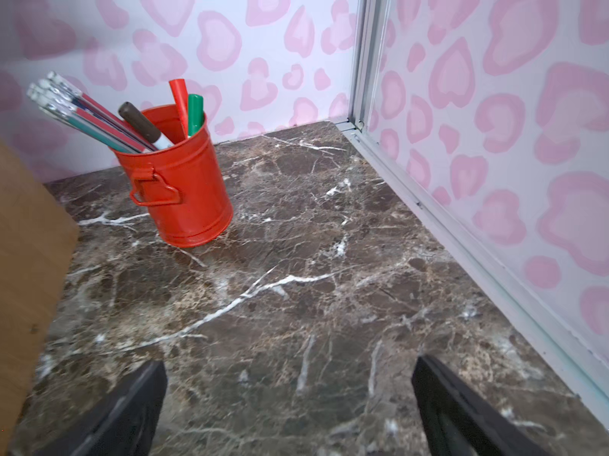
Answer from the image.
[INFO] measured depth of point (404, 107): 42.8cm
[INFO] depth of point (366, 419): 18.6cm
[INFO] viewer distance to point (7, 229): 20.7cm
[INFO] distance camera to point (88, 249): 28.7cm
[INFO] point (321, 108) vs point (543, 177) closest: point (543, 177)
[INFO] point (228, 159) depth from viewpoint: 40.6cm
